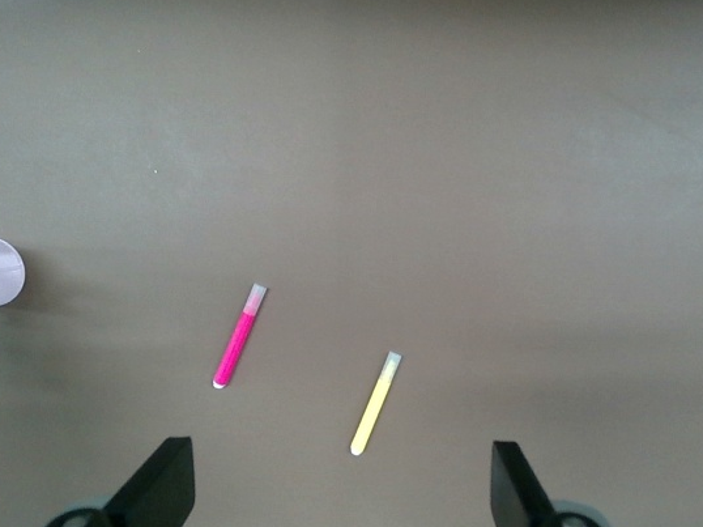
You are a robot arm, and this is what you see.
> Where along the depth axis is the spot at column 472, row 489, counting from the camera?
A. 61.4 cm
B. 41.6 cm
A. 61.4 cm
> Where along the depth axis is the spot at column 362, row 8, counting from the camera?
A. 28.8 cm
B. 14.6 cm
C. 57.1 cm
C. 57.1 cm
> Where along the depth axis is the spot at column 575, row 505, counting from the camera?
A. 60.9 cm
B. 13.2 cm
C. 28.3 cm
A. 60.9 cm
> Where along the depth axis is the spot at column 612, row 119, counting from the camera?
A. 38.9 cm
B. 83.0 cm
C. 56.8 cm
C. 56.8 cm
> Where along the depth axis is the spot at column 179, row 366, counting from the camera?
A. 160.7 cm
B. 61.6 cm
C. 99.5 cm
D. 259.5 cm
B. 61.6 cm
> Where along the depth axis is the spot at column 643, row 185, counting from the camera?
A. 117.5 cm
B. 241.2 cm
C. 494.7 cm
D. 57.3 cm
D. 57.3 cm
